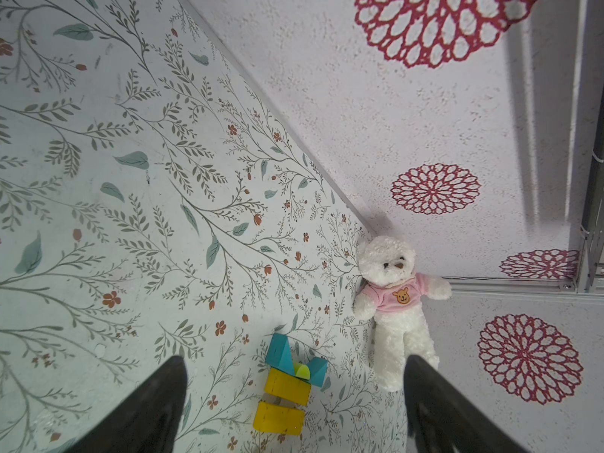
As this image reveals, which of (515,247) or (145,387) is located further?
(515,247)

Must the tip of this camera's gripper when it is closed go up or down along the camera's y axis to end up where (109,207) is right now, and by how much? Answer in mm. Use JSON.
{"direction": "up", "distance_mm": 68}

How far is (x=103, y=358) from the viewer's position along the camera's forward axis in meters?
0.24

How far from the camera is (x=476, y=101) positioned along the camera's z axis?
37.6cm

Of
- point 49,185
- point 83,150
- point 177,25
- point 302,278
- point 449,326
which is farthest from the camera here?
point 449,326

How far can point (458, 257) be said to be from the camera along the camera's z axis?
0.75 m

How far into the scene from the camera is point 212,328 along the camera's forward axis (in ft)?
1.05

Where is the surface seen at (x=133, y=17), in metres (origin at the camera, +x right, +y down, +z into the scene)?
(-0.193, -0.224, 0.286)

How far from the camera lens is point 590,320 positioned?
2.178 feet

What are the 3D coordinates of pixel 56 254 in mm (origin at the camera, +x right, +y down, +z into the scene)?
(-216, 23, 221)

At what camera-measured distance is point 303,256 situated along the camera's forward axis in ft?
1.52

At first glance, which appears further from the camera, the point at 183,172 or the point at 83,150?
the point at 183,172

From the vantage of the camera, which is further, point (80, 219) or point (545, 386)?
point (545, 386)

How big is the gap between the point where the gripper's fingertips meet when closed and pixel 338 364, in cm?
46.9

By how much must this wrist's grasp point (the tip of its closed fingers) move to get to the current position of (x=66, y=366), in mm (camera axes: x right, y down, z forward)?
(-203, 64, 122)

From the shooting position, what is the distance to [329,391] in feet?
1.57

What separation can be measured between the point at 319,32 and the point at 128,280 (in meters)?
0.38

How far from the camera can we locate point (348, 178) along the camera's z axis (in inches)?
23.57

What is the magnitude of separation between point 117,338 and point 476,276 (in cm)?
94.3

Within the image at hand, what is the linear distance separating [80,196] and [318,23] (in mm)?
344

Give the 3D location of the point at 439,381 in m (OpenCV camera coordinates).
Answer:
(0.043, 0.045, 0.079)

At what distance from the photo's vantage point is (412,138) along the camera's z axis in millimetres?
460

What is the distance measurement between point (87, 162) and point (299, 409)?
0.42 m

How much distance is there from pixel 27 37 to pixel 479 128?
563 millimetres

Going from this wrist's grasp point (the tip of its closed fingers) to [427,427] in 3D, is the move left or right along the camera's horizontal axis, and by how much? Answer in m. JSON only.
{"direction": "right", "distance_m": 0.042}

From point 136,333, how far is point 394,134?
1.553 ft

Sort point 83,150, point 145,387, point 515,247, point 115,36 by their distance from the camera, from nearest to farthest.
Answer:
point 145,387 → point 83,150 → point 115,36 → point 515,247
